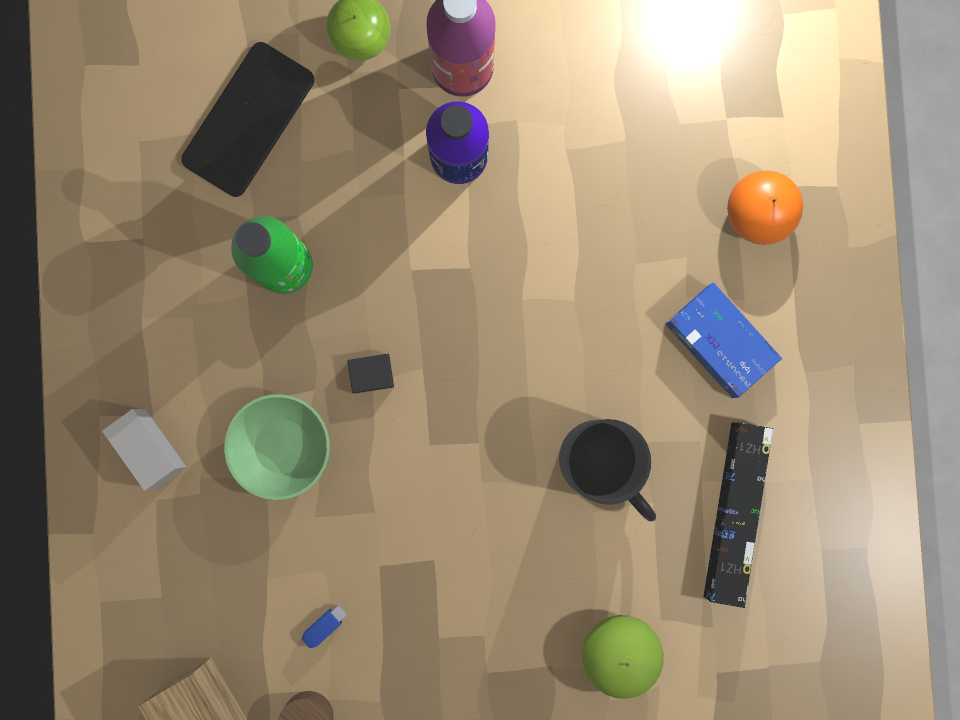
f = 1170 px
(1) What depth does the camera see the bowl located at (277, 447) at?
A) 2.64 m
B) 1.22 m
C) 0.57 m
Solution: B
(2) From the camera, how far is the box located at (723, 341)?
A) 1.20 m
B) 3.03 m
C) 1.91 m
D) 0.76 m
Solution: A
(3) What depth would a depth sensor at the camera report for the phone located at (248, 119)?
A) 1.24 m
B) 2.61 m
Solution: A
(4) If you stretched a string from the phone located at (248, 119) straight to the box located at (723, 341), how long would it be?
A) 0.55 m
B) 0.25 m
Solution: A
(5) Camera distance of the surface at (740, 473)?
A) 0.56 m
B) 1.19 m
Solution: B
